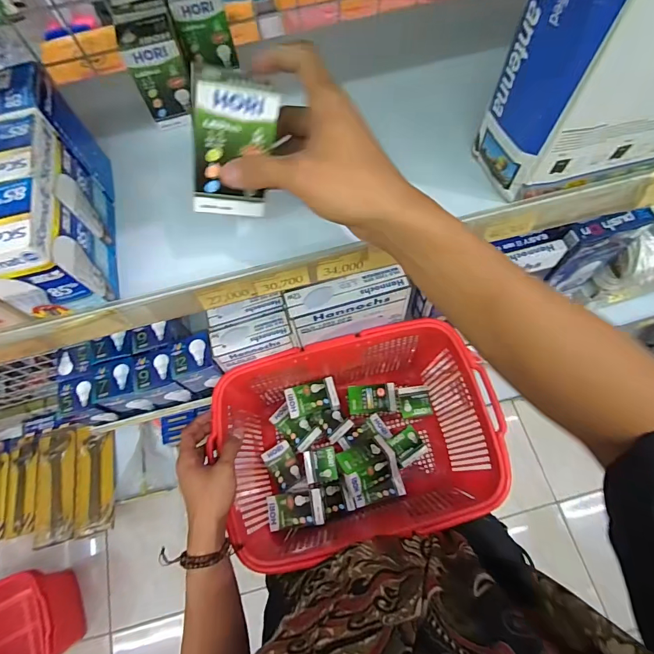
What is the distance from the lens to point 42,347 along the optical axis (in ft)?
1.147

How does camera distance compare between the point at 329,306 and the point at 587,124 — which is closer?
the point at 587,124

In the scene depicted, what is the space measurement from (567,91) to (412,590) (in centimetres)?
41.8

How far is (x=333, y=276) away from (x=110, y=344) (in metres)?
0.434

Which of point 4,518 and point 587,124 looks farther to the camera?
point 4,518

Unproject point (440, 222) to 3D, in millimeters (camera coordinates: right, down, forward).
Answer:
(76, -70, 261)

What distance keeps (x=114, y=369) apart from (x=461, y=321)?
0.529 metres

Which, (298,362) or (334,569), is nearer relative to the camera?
(334,569)

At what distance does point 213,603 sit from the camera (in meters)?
0.461

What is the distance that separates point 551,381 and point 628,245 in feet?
1.461

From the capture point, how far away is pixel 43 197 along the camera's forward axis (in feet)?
0.933

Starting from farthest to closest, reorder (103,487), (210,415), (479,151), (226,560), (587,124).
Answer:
(103,487) > (210,415) > (226,560) > (479,151) > (587,124)

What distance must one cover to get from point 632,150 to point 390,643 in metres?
0.441

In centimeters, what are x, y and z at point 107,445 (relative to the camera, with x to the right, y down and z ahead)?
(-84.5, 45.9, 151.2)

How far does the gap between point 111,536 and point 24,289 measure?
1630 mm

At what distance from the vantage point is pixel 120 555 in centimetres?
152.5

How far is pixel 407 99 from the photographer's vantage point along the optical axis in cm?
45.3

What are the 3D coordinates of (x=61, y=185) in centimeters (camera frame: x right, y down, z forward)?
(-21.4, -11.4, 31.7)

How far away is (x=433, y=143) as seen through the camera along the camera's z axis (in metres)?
0.455

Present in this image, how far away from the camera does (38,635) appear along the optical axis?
54.71 inches

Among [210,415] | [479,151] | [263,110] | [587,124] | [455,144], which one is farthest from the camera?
[210,415]

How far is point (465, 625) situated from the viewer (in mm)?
295

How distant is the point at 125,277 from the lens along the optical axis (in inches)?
14.77
